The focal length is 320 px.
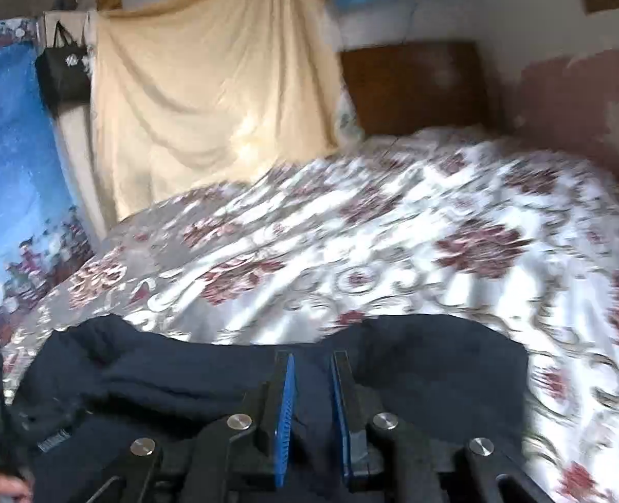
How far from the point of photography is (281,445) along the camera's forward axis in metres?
0.066

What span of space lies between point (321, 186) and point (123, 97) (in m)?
1.102

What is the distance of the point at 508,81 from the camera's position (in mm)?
1076

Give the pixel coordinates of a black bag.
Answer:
[60,70]

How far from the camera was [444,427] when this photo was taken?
0.151 metres

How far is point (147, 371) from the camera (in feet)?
0.736

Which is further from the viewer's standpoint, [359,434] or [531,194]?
[531,194]

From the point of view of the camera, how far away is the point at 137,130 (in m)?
1.188

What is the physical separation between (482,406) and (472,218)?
43.3 centimetres

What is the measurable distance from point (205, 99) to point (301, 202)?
0.788m

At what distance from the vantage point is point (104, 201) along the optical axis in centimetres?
126.1

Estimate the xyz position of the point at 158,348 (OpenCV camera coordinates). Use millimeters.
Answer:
(-142, 89, 263)

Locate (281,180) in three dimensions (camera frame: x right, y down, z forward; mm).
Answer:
(-92, -237, 1038)

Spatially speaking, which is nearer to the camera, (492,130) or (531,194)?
(531,194)

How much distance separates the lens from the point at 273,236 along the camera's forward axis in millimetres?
628

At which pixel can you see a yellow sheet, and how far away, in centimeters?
(212,94), 119.2 centimeters

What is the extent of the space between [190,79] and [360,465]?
1508 millimetres

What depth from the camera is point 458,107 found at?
1274mm

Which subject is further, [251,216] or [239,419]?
[251,216]
